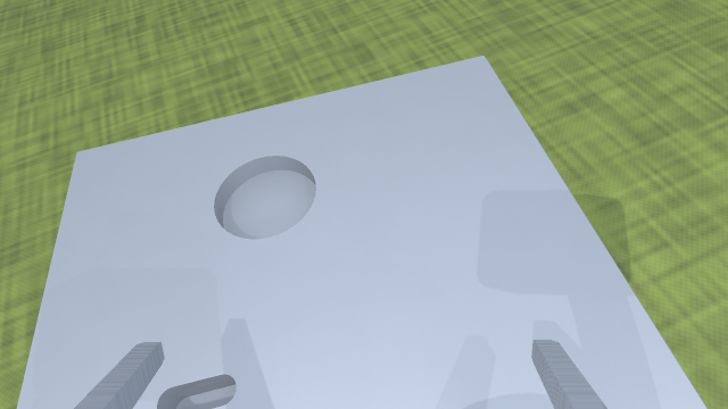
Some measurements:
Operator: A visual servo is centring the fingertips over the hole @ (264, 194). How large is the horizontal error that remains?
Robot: about 7.5 cm
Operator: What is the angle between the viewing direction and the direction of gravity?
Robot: about 37 degrees
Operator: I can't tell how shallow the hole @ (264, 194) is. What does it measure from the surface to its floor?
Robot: about 0.9 cm
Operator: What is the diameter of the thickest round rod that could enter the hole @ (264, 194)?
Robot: about 3.9 cm
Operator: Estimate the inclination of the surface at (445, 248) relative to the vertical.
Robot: about 90 degrees
